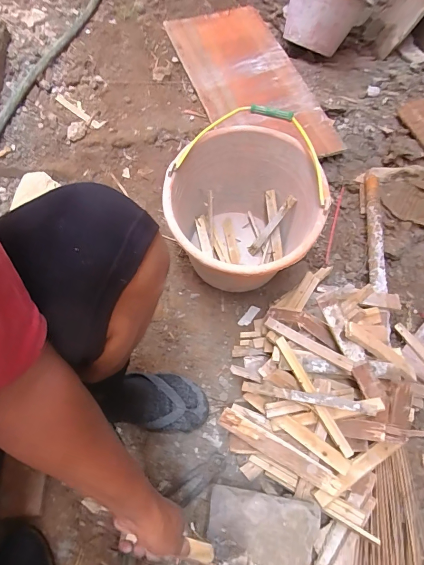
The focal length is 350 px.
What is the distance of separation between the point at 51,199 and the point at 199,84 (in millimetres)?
936

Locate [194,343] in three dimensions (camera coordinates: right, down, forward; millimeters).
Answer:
(-39, 131, 744)

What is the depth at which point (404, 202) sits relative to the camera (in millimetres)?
926

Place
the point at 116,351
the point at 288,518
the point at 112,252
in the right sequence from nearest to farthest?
the point at 112,252 → the point at 116,351 → the point at 288,518

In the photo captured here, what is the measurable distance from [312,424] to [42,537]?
0.51 metres

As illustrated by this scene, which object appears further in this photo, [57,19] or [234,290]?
[57,19]

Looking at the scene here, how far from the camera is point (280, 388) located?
0.60 m

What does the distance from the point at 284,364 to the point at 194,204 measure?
40.5cm

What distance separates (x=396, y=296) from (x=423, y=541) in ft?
1.46

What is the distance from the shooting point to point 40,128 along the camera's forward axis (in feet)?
3.12

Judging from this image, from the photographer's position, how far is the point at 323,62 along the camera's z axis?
118.4 centimetres

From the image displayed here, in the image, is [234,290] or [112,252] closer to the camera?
[112,252]

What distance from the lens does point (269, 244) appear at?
31.85 inches

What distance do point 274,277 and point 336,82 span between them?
779mm

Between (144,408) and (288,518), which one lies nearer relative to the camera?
(288,518)

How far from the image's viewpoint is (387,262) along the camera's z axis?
2.864 ft

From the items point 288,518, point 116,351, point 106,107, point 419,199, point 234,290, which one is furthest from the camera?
point 106,107

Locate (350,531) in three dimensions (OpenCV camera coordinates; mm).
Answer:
(225, 409, 581)

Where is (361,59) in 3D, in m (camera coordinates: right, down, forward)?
(0.503, -0.757, 1.246)

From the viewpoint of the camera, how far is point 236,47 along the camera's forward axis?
3.893 feet

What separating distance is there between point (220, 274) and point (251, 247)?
0.10 m

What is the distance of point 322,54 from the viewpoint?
3.876 ft

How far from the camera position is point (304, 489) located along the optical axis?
588 millimetres
